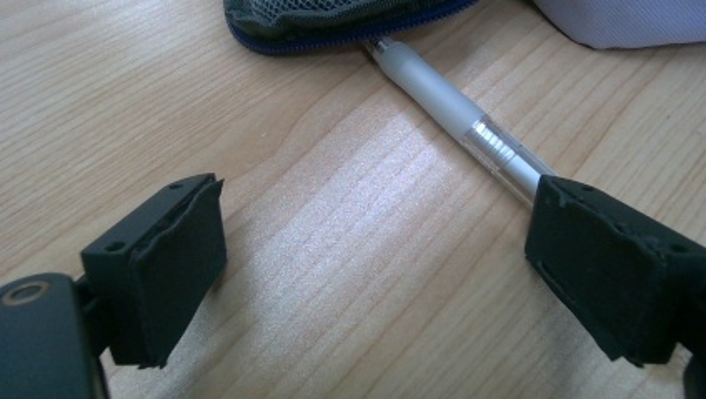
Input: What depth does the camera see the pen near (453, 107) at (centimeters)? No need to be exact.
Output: approx. 11 centimeters
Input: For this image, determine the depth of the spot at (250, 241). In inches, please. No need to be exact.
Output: approx. 4 inches
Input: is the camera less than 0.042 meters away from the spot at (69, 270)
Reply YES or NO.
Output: NO
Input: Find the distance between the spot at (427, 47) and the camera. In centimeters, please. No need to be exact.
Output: approx. 13 centimeters
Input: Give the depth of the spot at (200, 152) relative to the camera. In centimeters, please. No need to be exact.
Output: approx. 11 centimeters
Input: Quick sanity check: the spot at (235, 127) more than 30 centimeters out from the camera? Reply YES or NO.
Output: NO
